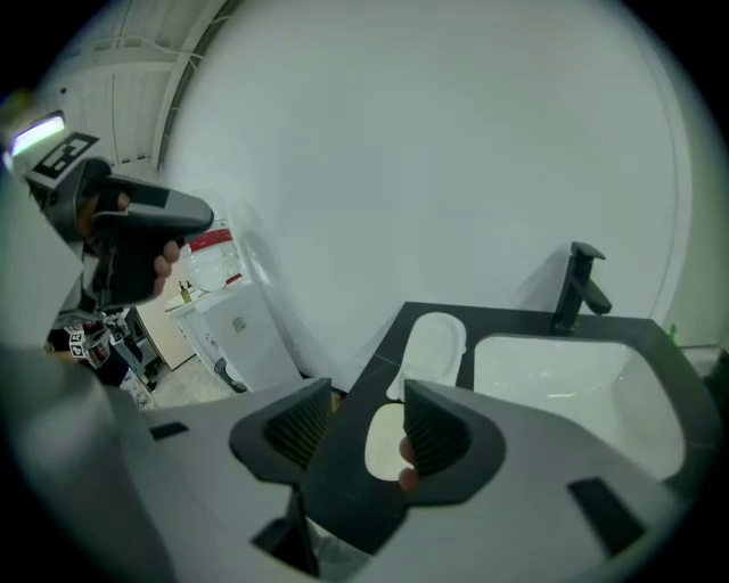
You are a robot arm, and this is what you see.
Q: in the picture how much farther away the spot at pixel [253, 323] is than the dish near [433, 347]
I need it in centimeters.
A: 44.1
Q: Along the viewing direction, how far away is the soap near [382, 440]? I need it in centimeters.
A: 16.6
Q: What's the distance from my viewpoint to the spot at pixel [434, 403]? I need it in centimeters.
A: 7.3
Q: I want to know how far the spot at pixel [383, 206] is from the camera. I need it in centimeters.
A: 38.5
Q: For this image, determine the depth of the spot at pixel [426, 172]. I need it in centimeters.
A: 30.8
